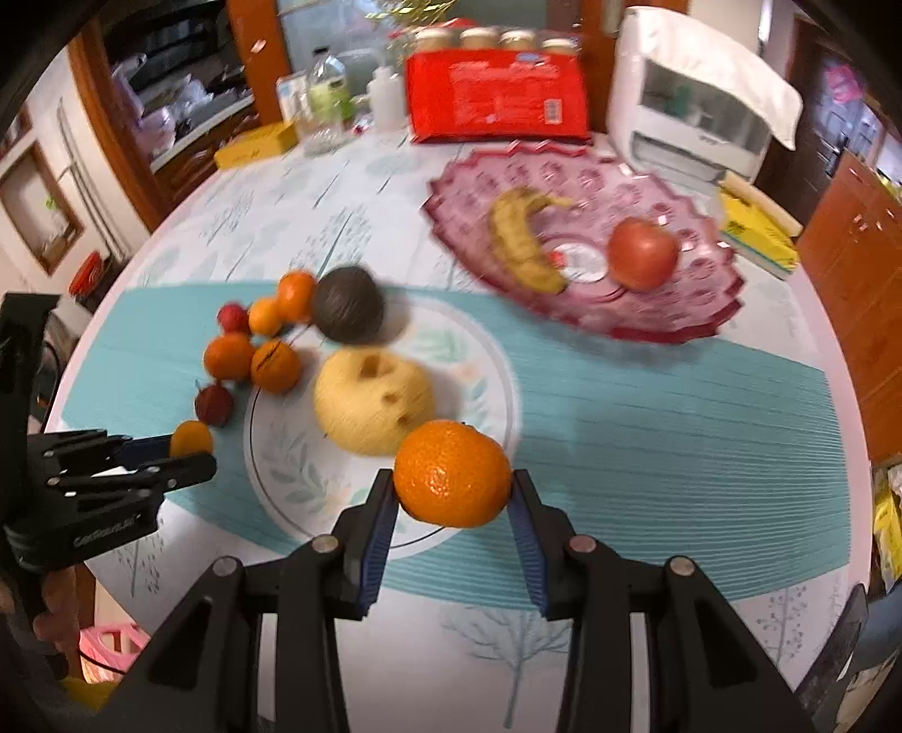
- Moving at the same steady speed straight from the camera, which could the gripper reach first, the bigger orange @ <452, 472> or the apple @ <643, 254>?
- the bigger orange
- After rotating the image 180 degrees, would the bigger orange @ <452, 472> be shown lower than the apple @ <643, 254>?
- no
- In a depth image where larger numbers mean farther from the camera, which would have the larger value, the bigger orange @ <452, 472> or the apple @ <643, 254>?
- the apple
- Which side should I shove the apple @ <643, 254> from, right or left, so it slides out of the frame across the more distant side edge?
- right
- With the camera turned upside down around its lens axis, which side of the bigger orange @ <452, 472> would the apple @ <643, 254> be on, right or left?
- left
